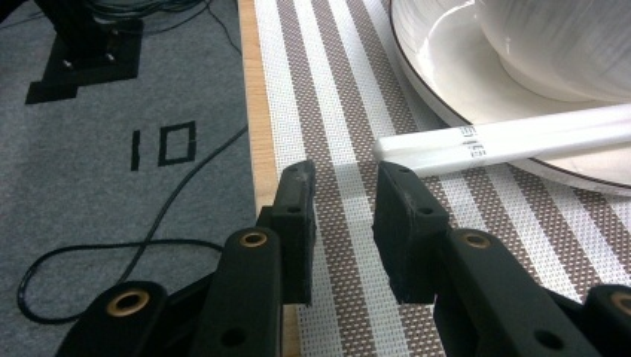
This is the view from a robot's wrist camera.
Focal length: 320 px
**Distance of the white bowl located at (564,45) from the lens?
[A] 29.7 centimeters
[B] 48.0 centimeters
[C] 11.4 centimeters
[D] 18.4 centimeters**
[C] 11.4 centimeters

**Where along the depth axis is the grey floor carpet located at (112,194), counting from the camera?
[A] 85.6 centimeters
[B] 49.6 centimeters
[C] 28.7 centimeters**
[A] 85.6 centimeters

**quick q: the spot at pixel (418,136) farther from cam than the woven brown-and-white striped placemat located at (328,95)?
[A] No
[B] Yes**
[A] No

